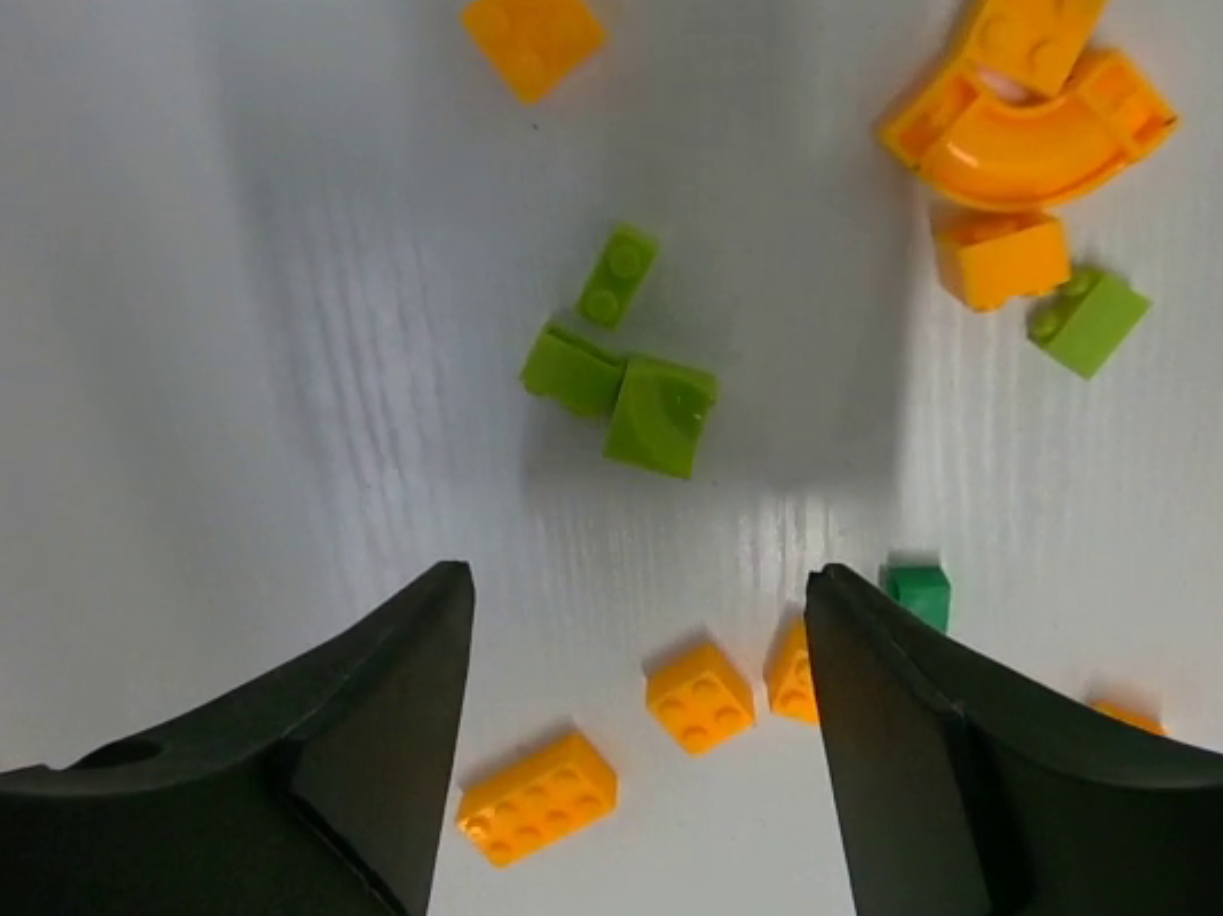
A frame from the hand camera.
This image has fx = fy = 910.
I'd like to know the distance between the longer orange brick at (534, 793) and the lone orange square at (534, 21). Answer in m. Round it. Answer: 0.15m.
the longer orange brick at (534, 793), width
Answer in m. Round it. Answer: 0.02m.
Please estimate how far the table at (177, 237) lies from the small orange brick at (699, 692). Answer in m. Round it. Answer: 0.13m.
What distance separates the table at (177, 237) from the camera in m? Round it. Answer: 0.15m.
